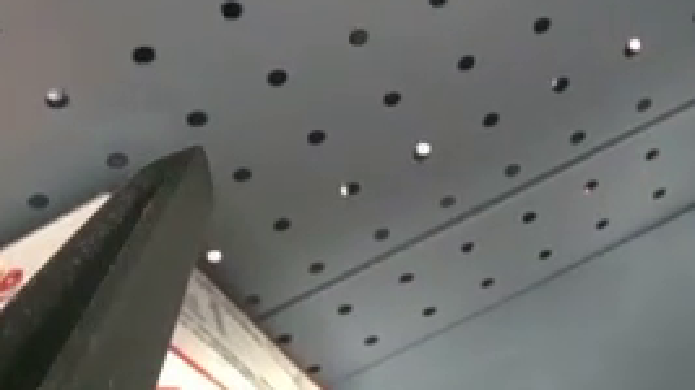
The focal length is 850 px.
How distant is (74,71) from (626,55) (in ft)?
0.526

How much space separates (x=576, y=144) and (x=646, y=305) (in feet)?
0.233

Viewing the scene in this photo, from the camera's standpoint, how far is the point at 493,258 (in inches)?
12.24

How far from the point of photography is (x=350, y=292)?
303mm

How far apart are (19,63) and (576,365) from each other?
204 mm

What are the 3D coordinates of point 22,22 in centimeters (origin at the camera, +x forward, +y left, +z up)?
(21.0, 7.3, 3.9)

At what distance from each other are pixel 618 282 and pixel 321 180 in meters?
0.127

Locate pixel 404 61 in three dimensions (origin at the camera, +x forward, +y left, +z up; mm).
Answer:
(243, -17, 38)

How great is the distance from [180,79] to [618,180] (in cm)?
15.8

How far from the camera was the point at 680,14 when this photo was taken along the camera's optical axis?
256 millimetres

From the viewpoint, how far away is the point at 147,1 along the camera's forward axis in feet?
0.699

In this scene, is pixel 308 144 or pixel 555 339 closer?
pixel 308 144

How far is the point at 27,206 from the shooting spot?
0.245m

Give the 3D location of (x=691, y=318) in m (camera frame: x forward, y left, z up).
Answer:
(0.295, -0.125, -0.045)

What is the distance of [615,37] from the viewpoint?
0.837 feet

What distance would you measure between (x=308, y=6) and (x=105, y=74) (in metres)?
0.053

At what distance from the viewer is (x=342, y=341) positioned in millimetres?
320

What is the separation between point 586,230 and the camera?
0.313 meters

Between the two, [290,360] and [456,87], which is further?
[290,360]

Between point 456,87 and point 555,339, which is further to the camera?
point 555,339

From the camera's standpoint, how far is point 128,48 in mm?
221
